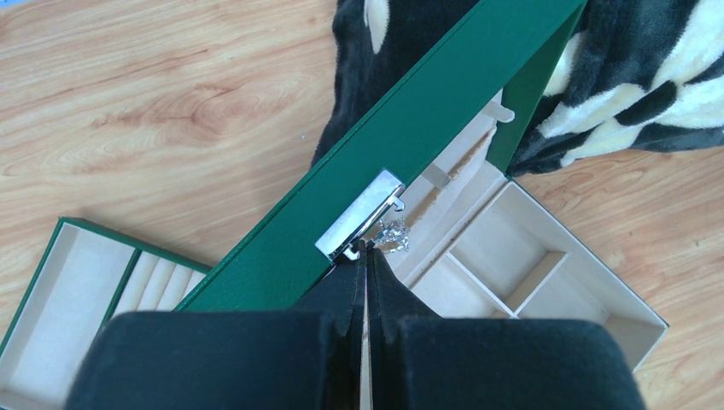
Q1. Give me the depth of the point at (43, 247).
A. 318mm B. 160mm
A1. A

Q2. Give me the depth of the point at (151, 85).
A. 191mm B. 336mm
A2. B

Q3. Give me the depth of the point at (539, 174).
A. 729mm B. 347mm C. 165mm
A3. B

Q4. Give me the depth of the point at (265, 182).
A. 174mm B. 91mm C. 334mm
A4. C

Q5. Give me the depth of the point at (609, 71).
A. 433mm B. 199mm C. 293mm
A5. B

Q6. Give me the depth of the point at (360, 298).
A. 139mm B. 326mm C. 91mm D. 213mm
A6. C

